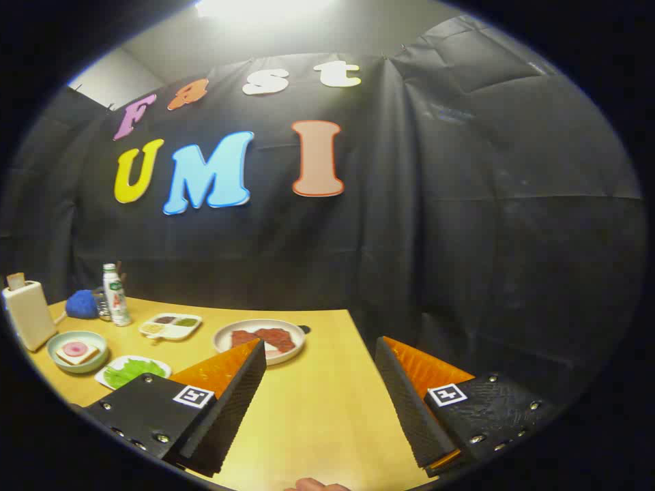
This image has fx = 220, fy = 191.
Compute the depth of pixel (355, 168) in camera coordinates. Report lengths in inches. 22.9 inches
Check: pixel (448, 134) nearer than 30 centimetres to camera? no
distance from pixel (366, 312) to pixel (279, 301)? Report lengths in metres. 0.270 metres
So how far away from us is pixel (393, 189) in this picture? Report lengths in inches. 22.1 inches
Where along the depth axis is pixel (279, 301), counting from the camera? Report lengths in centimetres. 65.2 centimetres
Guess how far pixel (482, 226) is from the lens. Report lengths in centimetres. 49.9 centimetres
